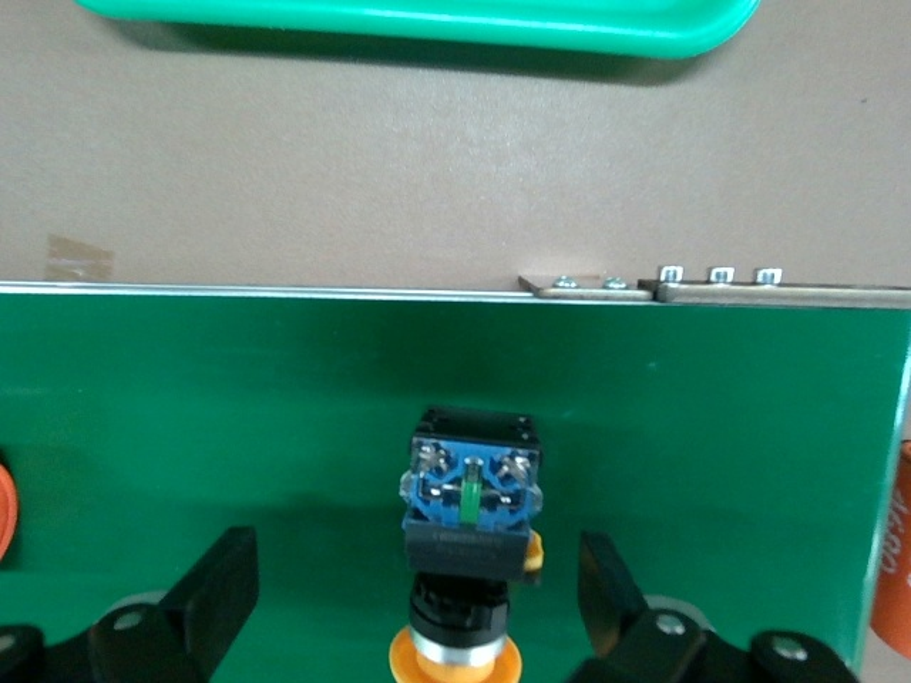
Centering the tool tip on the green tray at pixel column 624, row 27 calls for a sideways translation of three inches right.
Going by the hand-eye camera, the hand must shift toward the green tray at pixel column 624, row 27 up.
